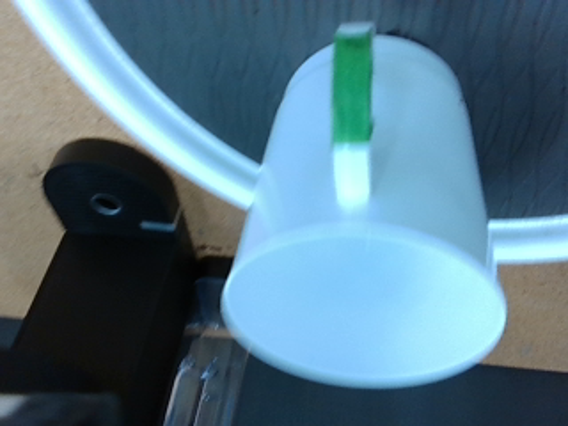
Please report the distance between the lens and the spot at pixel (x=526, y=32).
It's about 16.7 centimeters away.
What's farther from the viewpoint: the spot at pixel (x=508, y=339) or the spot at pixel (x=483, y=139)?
The farther one is the spot at pixel (x=508, y=339).
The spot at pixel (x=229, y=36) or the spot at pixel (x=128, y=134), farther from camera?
The spot at pixel (x=128, y=134) is farther.
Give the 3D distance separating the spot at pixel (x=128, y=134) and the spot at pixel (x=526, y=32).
37.9 centimeters or so.
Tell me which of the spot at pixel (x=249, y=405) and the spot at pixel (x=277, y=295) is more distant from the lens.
The more distant is the spot at pixel (x=249, y=405).
